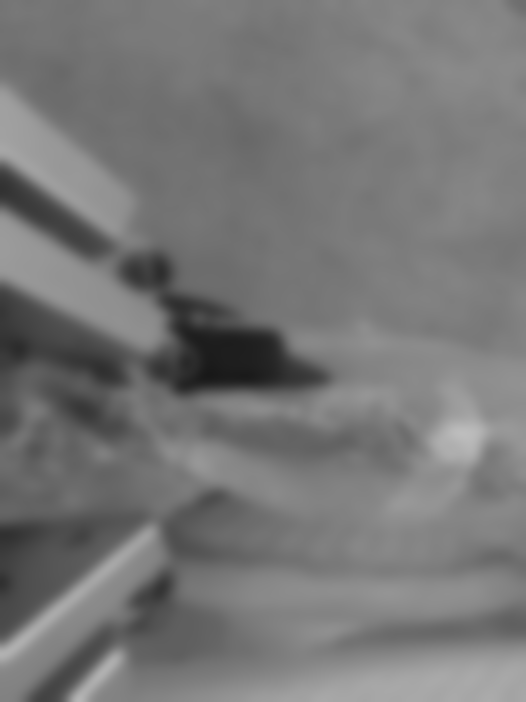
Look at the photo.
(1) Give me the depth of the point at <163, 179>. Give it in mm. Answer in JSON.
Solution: {"result_mm": 435}
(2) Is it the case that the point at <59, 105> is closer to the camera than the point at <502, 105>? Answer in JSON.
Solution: {"result": true}
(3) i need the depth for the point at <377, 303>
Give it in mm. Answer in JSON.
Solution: {"result_mm": 534}
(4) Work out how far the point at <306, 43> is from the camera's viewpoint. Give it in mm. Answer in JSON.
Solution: {"result_mm": 472}
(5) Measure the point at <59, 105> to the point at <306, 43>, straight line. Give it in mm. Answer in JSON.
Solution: {"result_mm": 212}
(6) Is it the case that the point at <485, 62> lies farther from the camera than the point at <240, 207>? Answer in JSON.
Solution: {"result": true}
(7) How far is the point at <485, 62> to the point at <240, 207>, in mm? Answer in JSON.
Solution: {"result_mm": 325}
